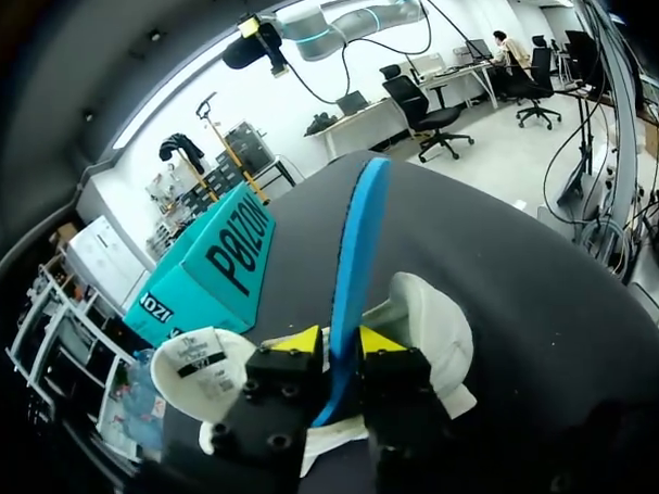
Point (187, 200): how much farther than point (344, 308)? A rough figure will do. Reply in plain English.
2.4 metres more distance.
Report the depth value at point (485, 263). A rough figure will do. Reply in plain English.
Maybe 0.2 metres.
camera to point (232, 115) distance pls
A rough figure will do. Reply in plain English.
I'd say 2.4 metres.
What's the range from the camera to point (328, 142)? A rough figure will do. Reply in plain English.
It's roughly 2.7 metres from the lens.
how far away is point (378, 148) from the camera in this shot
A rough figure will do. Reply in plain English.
Around 3.1 metres.
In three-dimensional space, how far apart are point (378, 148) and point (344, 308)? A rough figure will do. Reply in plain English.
Around 3.4 metres.
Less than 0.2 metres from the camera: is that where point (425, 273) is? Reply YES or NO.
NO
